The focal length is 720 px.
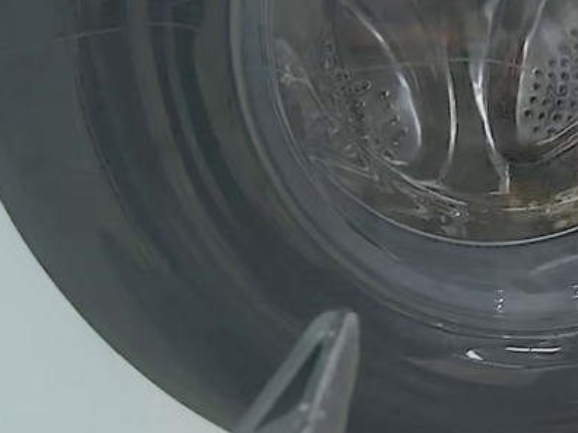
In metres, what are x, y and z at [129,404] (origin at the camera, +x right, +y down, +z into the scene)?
(-0.085, 0.104, 0.417)

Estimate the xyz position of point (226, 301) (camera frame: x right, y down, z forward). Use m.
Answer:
(-0.029, 0.041, 0.364)

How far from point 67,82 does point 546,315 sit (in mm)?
256

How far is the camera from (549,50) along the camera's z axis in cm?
36.0

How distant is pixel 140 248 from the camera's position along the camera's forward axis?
0.35m

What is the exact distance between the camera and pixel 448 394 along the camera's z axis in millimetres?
378

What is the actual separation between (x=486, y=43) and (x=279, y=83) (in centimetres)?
10.5

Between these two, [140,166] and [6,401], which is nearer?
[140,166]

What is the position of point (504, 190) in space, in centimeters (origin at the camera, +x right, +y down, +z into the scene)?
(11.9, -1.6, 39.1)

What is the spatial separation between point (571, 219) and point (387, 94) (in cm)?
12.9

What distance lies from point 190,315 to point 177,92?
0.345 ft

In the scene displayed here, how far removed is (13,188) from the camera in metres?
0.34

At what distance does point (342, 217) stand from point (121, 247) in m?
0.10

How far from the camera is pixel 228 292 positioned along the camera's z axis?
363mm

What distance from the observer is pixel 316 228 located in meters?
0.37

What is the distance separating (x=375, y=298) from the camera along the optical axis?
379mm

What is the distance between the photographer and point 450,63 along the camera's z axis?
0.36 meters

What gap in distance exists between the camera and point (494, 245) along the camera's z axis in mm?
395

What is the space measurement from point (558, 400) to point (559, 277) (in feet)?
0.23
